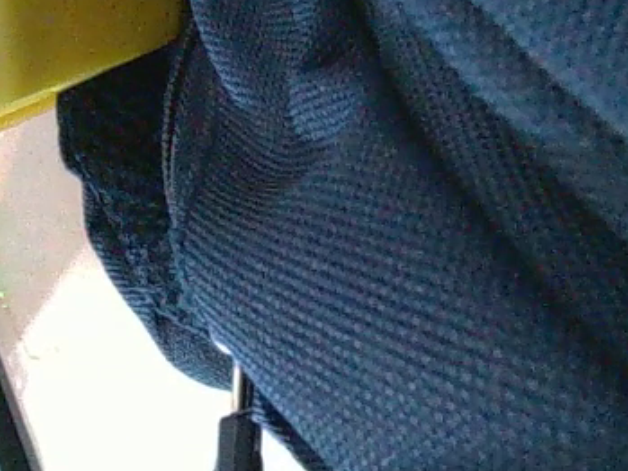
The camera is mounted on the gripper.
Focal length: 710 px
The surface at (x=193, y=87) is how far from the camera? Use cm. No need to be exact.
10 cm.
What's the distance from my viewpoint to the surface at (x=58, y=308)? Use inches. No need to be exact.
9 in.
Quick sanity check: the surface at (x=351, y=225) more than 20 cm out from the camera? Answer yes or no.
No.
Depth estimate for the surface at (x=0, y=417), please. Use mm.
252 mm.
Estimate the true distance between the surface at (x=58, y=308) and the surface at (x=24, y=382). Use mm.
43 mm.
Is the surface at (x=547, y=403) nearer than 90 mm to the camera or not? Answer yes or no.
Yes.
